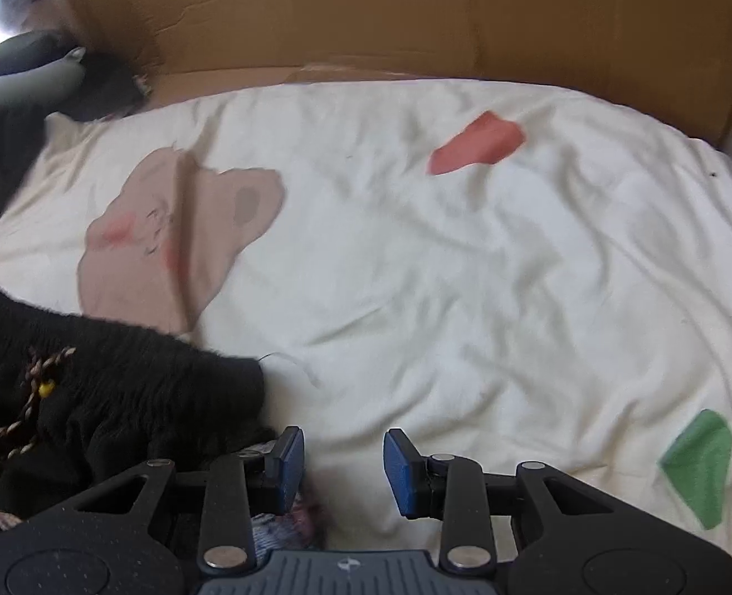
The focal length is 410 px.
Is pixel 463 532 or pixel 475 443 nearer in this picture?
pixel 463 532

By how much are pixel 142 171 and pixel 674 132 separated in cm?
44.3

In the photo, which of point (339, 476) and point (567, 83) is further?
point (567, 83)

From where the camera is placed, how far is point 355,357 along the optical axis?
19.4 centimetres

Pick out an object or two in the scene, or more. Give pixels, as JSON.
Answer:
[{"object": "shorts", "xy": [105, 385]}, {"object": "grey cushion", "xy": [4, 88]}]

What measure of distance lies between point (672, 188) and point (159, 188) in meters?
0.375

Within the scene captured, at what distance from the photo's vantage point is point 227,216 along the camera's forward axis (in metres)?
0.269

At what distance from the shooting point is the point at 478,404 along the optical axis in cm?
16.9

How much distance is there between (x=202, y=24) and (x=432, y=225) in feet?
1.504

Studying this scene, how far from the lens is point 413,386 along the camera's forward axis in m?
0.180

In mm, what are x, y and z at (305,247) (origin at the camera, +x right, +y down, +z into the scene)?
(-35, -29, 240)

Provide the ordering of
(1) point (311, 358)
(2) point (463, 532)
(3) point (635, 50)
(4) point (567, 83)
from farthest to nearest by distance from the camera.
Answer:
(4) point (567, 83) → (3) point (635, 50) → (1) point (311, 358) → (2) point (463, 532)

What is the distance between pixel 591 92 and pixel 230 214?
299 millimetres

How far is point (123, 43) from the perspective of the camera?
507 millimetres

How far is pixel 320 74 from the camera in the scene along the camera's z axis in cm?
40.1

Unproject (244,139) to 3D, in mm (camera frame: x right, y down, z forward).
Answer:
(-100, -135, 323)

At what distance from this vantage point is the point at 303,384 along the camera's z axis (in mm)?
191

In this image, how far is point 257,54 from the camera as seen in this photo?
0.444 metres
